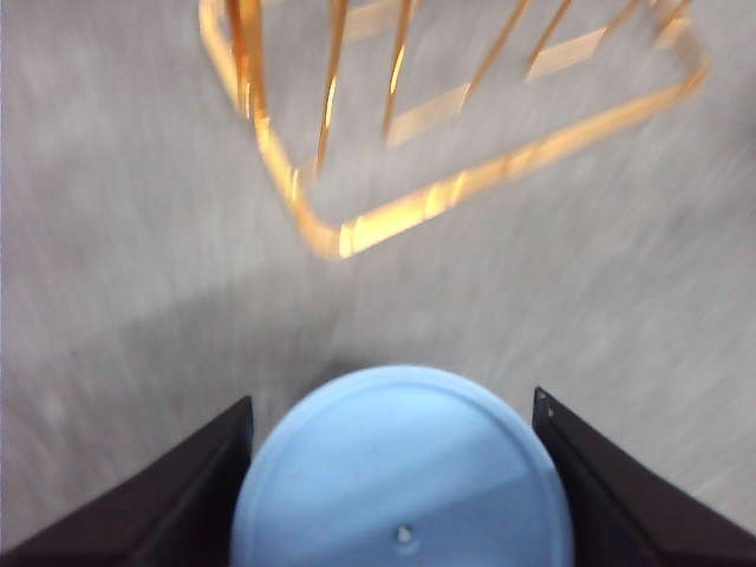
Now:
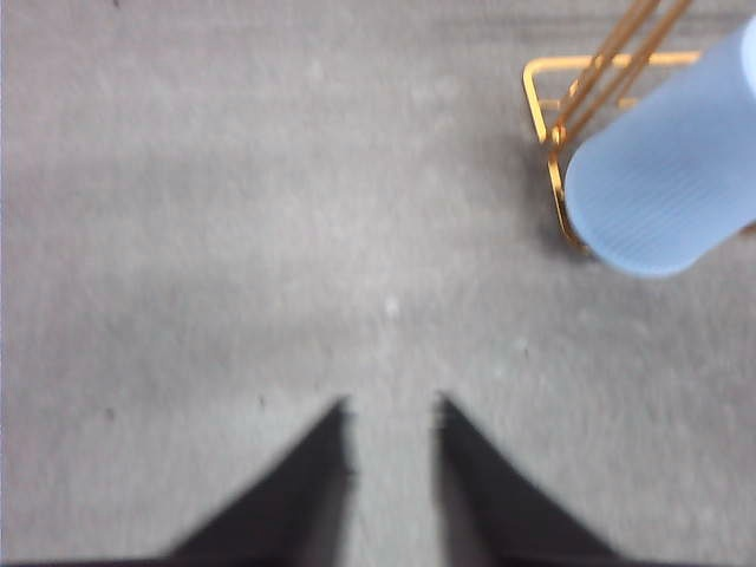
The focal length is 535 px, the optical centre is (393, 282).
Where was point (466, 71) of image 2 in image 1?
[106, 31]
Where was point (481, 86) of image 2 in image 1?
[133, 48]
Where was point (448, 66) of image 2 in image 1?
[78, 30]
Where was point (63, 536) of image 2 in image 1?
out of view
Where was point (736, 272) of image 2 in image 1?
[528, 214]
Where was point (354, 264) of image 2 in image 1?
out of view
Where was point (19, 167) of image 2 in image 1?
out of view
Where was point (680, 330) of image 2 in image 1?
[472, 311]
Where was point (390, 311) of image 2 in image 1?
[49, 416]
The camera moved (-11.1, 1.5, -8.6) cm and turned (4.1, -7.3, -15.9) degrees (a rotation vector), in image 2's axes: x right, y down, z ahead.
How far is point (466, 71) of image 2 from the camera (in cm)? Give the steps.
Match in image 1: (106, 31)
Lens distortion: small
Without the rotation = (106, 31) rotated by (-4.1, 7.3, 15.9) degrees = (262, 33)
Parallax in x = 262 - 466 = -204 px
Pixels from centre = 262 - 393 = -131 px
Depth = (focal length × move right - pixels from centre × move ahead) / parallax = (535 × (-11.1) - (-131) × (-8.6)) / (-204) = (-5938.5 - 1126.6) / (-204) = -7065.1 / (-204) = 34.6 cm
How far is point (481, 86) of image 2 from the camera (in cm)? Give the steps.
Match in image 1: (133, 48)
Lens distortion: small
Without the rotation = (133, 48) rotated by (-4.1, 7.3, 15.9) degrees = (281, 53)
Parallax in x = 281 - 481 = -200 px
Pixels from centre = 281 - 393 = -112 px
Depth = (focal length × move right - pixels from centre × move ahead) / parallax = (535 × (-11.1) - (-112) × (-8.6)) / (-200) = (-5938.5 - 963.2) / (-200) = -6901.7 / (-200) = 34.5 cm
